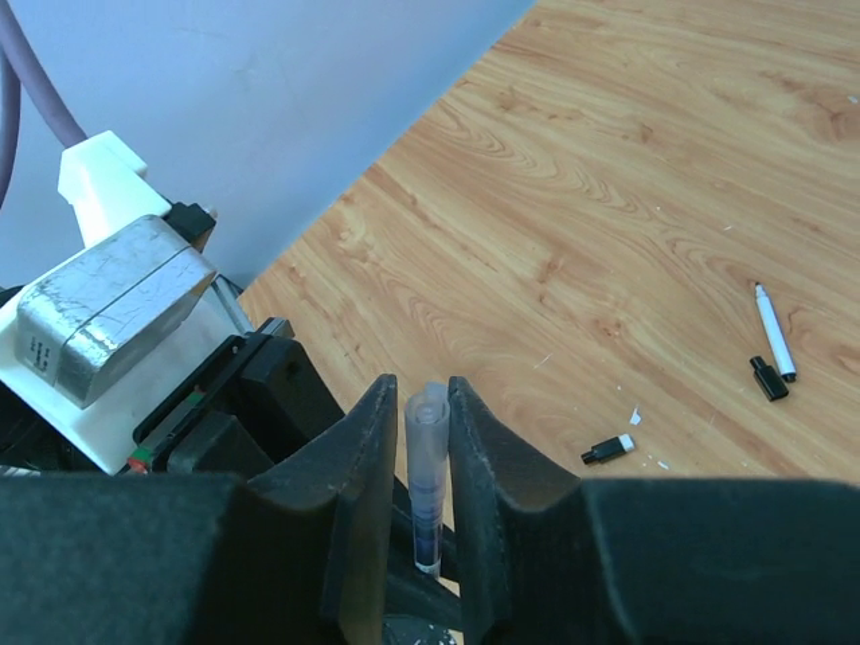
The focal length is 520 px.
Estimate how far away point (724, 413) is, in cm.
39.5
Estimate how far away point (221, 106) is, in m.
0.62
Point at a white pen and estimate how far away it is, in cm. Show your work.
Position in the image: (769, 316)
Opposite edges: (757, 282), (790, 382)
Apparent size = sqrt((790 - 757)^2 + (382 - 282)^2) = 105 px
Actual size ≈ 8.5 cm
Distance = focal length * actual size / apparent size = 520 * 8.5 / 105 = 42.1 cm
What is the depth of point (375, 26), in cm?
67.5
